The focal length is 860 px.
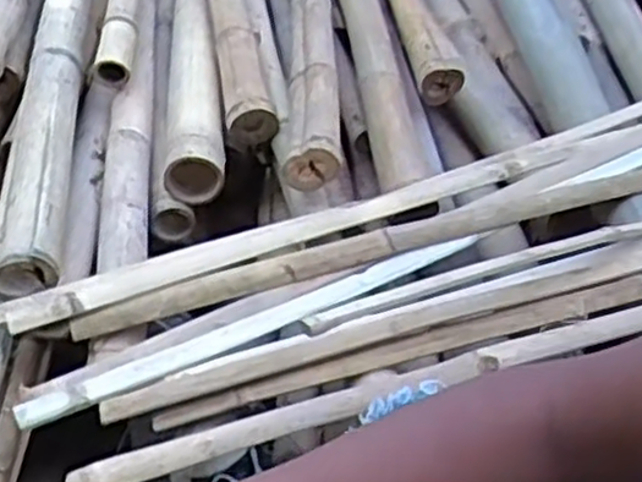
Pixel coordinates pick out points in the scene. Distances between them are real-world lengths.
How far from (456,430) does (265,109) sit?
76.3 cm

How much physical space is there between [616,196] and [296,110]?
38.7 cm

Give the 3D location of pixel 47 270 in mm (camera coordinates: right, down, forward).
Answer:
(-275, 30, 880)

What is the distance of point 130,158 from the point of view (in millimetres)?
1059

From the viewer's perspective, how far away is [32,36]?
4.090ft

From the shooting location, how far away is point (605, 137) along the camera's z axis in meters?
1.06

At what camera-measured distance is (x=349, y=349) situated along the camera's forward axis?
0.81 m

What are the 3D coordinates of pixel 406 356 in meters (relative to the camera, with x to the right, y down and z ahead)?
(0.082, 0.111, 0.826)

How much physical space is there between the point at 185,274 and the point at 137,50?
44.9cm

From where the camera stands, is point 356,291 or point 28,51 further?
point 28,51

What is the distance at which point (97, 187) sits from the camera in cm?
106.5

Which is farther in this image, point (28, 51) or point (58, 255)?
point (28, 51)

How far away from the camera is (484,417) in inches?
15.33

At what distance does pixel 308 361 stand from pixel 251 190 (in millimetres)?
517

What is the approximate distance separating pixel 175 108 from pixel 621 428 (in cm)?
88.4

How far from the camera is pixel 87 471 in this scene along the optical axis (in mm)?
751

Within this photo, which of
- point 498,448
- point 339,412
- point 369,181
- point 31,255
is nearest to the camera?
point 498,448

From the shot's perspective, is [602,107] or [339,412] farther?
[602,107]

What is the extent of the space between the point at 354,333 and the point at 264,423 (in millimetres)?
121

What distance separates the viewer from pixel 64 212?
95.1 cm

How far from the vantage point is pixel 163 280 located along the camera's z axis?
0.88 meters

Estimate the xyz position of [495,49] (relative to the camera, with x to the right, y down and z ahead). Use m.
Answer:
(0.312, -0.342, 1.527)

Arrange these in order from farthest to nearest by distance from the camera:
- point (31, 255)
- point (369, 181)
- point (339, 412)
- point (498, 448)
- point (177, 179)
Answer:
1. point (369, 181)
2. point (177, 179)
3. point (31, 255)
4. point (339, 412)
5. point (498, 448)
